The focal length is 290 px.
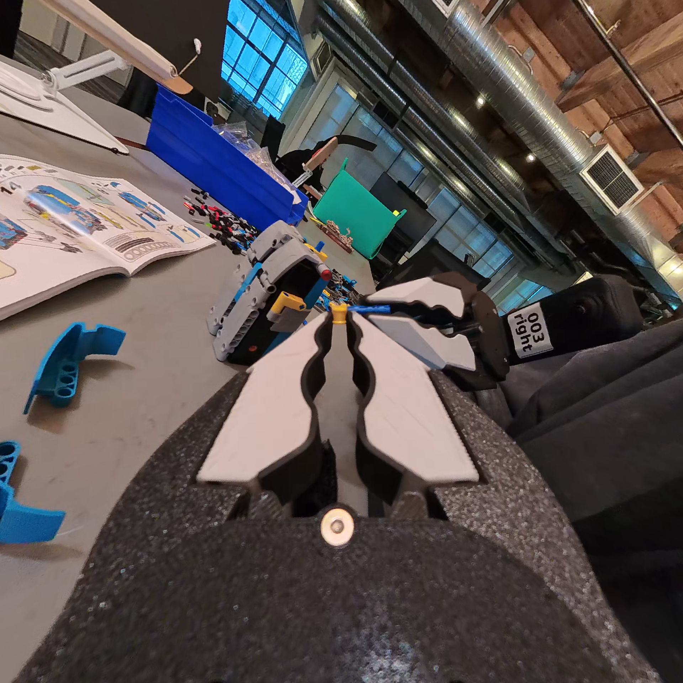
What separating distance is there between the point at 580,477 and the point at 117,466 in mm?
340

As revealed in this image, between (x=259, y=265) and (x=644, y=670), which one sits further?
(x=259, y=265)

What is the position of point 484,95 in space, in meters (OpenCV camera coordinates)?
(1.582, -2.713, 3.165)

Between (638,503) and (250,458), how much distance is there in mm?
299

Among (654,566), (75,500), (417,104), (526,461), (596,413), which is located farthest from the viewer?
(417,104)

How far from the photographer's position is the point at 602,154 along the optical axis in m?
2.97

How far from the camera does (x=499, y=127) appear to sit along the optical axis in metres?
4.26

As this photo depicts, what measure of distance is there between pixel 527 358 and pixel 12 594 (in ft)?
1.00

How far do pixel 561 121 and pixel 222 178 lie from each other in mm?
3974

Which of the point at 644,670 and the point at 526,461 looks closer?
the point at 644,670

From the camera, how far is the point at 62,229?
0.21m

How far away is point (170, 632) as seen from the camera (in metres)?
0.04

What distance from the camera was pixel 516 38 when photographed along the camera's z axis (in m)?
3.16

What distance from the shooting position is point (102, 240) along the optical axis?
9.32 inches

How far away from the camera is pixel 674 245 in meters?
3.74

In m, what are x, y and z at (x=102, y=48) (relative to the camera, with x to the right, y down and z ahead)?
(-2.813, -3.455, 3.380)

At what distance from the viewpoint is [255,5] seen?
16.067ft

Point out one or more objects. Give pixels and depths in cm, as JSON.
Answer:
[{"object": "blue bin", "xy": [221, 158], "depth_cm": 52.6}, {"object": "thin blue pin", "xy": [370, 308], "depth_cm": 15.7}, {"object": "grey table", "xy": [155, 332], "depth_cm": 21.3}, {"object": "small yellow connector", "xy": [338, 313], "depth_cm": 13.9}, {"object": "open instruction booklet", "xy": [92, 229], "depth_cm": 23.6}]
